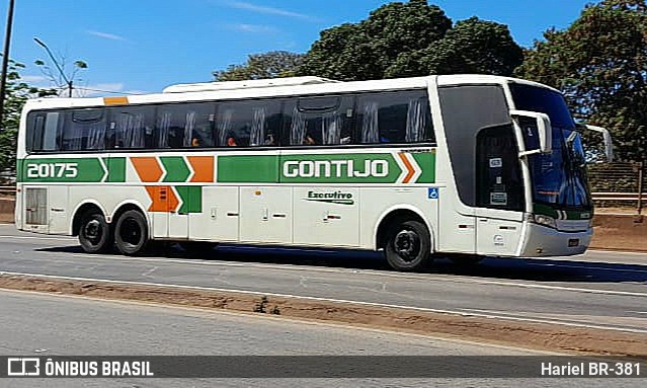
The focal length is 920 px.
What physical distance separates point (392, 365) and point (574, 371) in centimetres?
156

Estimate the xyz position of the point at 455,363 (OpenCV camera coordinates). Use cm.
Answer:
(117, 150, 817)

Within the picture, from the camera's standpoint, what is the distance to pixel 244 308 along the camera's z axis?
11578 millimetres

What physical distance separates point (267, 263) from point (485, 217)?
16.6 ft

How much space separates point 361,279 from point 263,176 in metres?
3.83

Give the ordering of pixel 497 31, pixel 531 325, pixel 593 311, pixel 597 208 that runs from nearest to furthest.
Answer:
1. pixel 531 325
2. pixel 593 311
3. pixel 597 208
4. pixel 497 31

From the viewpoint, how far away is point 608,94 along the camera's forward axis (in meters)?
35.5

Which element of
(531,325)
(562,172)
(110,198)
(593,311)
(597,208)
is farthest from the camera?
(597,208)

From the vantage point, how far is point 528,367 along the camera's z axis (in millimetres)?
7984

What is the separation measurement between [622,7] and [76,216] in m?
24.7

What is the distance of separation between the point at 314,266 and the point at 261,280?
9.69ft

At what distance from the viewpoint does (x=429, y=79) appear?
650 inches

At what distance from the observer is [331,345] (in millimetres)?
9047

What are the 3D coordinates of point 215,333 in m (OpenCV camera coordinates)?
(-1.15, 1.48, 9.75)

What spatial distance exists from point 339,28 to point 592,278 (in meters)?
32.8

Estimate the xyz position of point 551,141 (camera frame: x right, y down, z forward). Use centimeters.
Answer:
(374, -86, 1512)

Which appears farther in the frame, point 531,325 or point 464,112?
point 464,112

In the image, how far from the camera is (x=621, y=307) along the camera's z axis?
12242 mm

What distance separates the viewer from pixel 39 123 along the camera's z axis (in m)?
21.8

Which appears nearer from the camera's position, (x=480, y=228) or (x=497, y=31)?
(x=480, y=228)

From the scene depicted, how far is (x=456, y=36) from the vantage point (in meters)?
42.1

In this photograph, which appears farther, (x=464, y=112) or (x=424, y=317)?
(x=464, y=112)

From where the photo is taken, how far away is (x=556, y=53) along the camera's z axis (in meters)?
36.1
